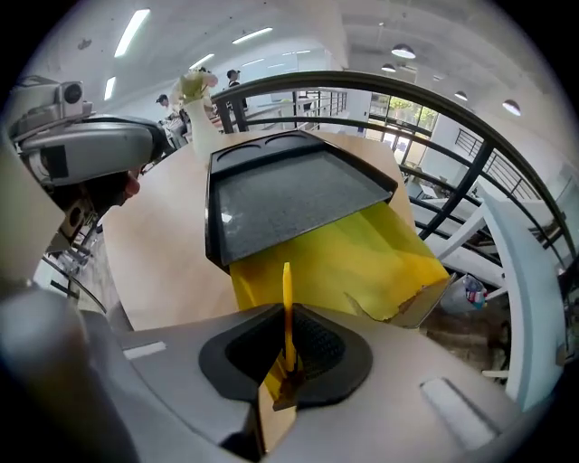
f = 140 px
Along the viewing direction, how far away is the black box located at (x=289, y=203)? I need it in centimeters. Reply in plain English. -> The black box located at (x=289, y=203) has a depth from the camera of 14.3cm.
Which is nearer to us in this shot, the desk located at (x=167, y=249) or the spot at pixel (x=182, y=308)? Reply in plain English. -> Looking at the desk located at (x=167, y=249) and the spot at pixel (x=182, y=308), the camera sits closer to the spot at pixel (x=182, y=308).
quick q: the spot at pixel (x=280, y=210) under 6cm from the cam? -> No.
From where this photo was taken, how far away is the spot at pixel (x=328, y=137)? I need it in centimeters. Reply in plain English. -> The spot at pixel (x=328, y=137) has a depth from the camera of 44.9cm.
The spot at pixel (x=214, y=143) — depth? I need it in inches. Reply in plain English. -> The depth of the spot at pixel (x=214, y=143) is 13.9in.
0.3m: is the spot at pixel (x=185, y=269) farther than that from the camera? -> No.
